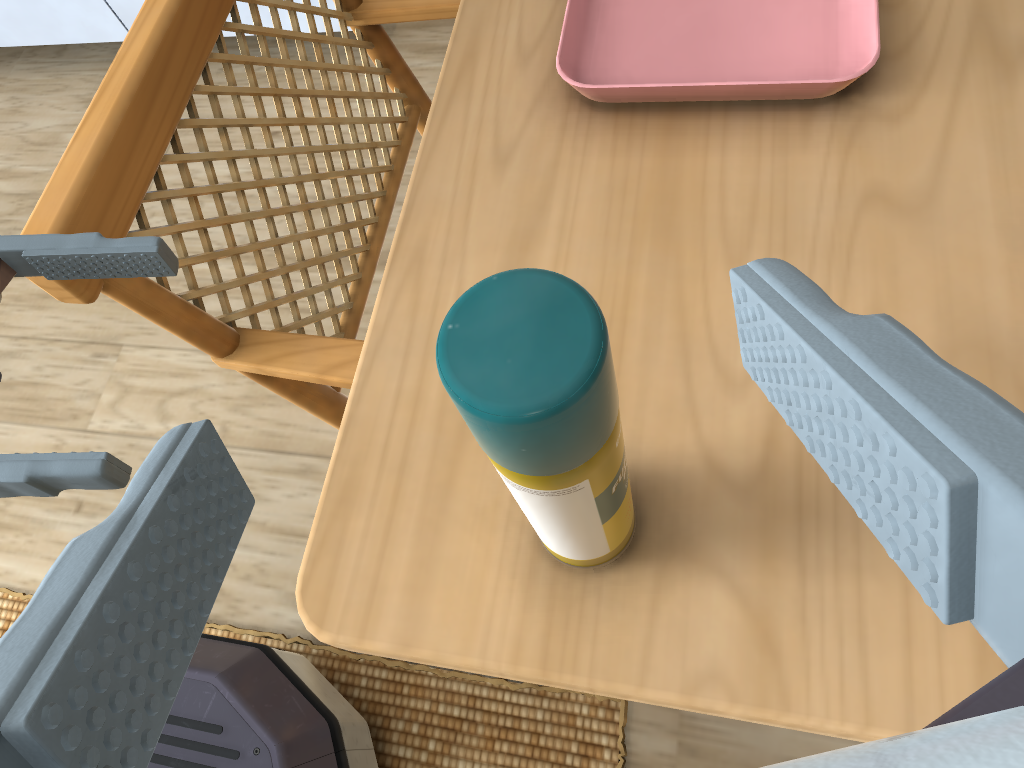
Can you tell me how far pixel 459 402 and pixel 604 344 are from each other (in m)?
0.048

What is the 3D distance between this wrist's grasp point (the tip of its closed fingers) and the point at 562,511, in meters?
0.166

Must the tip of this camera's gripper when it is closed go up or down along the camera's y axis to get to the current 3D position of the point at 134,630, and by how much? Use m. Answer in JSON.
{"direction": "down", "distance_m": 0.034}

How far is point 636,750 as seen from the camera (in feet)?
3.331

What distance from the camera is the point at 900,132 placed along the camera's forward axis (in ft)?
1.601

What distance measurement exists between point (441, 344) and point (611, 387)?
0.189 feet

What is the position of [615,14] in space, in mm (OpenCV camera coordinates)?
(83, -296, 583)

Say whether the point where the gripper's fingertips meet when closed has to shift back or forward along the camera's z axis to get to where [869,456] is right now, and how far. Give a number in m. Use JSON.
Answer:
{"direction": "back", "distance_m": 0.053}

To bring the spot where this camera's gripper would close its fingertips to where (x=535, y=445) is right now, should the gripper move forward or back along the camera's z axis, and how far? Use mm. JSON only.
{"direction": "forward", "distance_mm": 86}

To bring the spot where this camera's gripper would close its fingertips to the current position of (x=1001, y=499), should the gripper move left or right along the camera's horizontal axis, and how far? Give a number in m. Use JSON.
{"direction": "right", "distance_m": 0.056}

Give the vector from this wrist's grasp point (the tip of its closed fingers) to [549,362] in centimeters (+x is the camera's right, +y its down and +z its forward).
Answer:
(1.8, -0.8, 7.3)

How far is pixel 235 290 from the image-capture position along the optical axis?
151.2 centimetres

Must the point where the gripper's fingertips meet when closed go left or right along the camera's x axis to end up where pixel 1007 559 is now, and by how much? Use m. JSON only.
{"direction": "right", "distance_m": 0.057}

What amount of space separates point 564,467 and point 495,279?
70 millimetres

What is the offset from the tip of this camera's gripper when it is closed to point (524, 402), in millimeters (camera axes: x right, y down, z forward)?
(10, 4, 69)

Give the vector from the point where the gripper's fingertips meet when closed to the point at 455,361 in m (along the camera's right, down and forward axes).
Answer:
(-0.011, -0.009, 0.079)

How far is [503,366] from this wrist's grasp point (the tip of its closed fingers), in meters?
0.076

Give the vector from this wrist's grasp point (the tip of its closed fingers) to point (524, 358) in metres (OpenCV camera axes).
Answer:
(0.011, -0.009, 0.075)

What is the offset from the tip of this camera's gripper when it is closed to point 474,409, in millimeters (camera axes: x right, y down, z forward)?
(-5, 6, 73)

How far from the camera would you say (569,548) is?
1.192 ft
